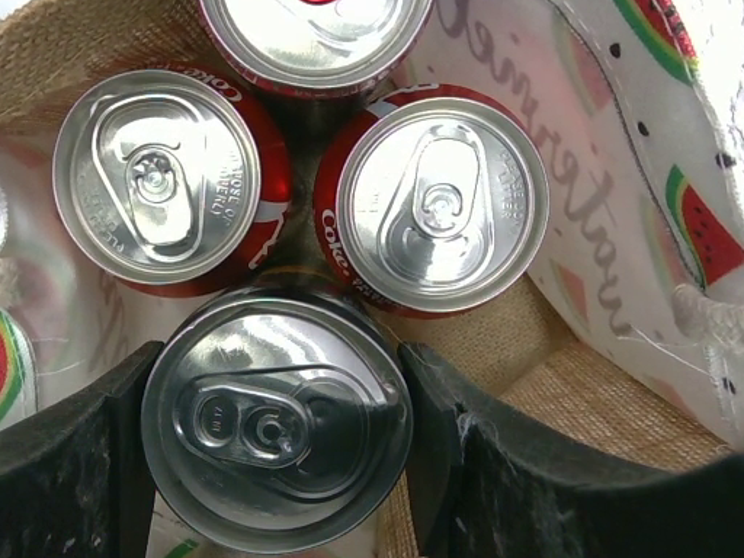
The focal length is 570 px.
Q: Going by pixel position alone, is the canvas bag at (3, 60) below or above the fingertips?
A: Above
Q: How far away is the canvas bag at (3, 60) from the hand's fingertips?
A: Approximately 92 mm
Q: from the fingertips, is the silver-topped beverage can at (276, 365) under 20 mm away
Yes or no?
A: No
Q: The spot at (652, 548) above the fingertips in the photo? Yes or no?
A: No
